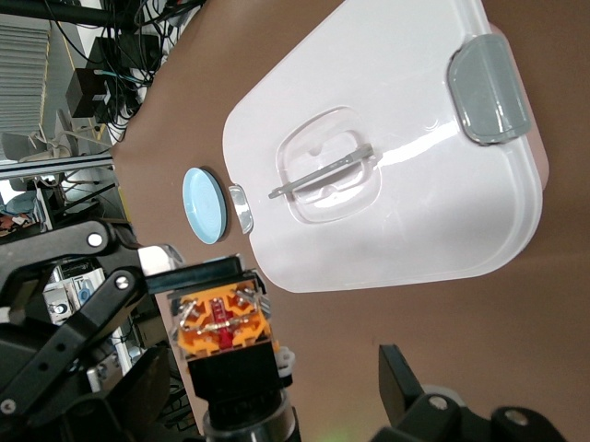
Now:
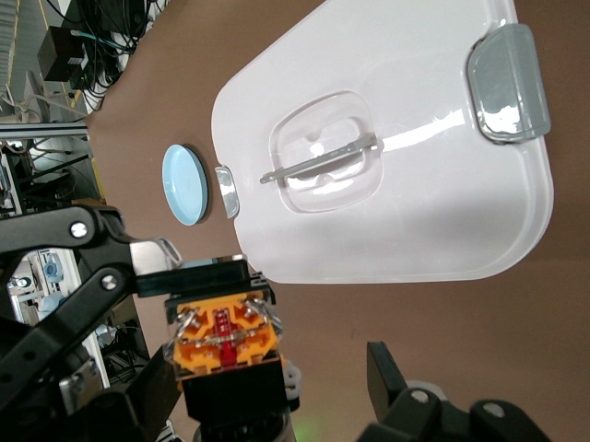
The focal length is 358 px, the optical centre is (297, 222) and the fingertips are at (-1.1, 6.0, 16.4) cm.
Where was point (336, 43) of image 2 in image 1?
[329, 64]
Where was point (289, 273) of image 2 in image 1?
[303, 282]
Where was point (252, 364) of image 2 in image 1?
[246, 346]
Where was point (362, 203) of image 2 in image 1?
[365, 211]
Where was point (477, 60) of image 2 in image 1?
[456, 70]
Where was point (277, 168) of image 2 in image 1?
[284, 183]
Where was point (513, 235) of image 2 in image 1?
[507, 231]
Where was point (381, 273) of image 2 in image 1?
[387, 276]
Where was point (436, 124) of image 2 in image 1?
[425, 132]
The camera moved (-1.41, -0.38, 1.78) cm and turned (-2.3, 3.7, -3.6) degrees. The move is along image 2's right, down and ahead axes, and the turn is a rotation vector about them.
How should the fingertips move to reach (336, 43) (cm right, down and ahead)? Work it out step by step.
Match in image 1: (329, 64)
Lens distortion: small
With the camera's turn undone = (329, 64) rotated by (2.3, -3.7, 3.6) degrees = (317, 49)
Shift in x = 317 - 336 = -19 px
Pixels from centre = 317 - 297 = 20 px
Depth = (focal length * move right - pixels from centre * move ahead) / shift = (358 * (-1.41) - 20 * 1.78) / (-19) = (-504.78 - 35.6) / (-19) = -540.38 / (-19) = 28.4 cm
Right of the camera = (x - centre x) * depth / focal length = (336 - 297) * 28.4 / 358 = 3.1 cm
Down from the camera = (y - centre y) * depth / focal length = (43 - 222) * 28.4 / 358 = -14.2 cm
From the fingertips = (right, down, depth) - fingertips = (3.1, -14.2, 28.4) - (-1.1, 6.0, 16.4) = (4.2, -20.2, 12.0) cm
Would the fingertips close on that exact spot? no
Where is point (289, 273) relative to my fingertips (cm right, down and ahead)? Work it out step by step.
Match in image 1: (303, 282)
Lens distortion: small
With the camera's turn undone = (303, 282) rotated by (2.3, -3.7, 3.6) degrees = (277, 267)
Shift in x = 277 - 289 = -12 px
Pixels from centre = 277 - 297 = -20 px
Depth = (focal length * move right - pixels from centre * move ahead) / shift = (358 * (-1.41) - (-20) * 1.78) / (-12) = (-504.78 - (-35.6)) / (-12) = -469.18 / (-12) = 39.1 cm
Right of the camera = (x - centre x) * depth / focal length = (289 - 297) * 39.1 / 358 = -0.9 cm
Down from the camera = (y - centre y) * depth / focal length = (273 - 222) * 39.1 / 358 = 5.6 cm
From the fingertips = (right, down, depth) - fingertips = (-0.9, 5.6, 39.1) - (-1.1, 6.0, 16.4) = (0.2, -0.4, 22.7) cm
Would the fingertips close on that exact spot? no
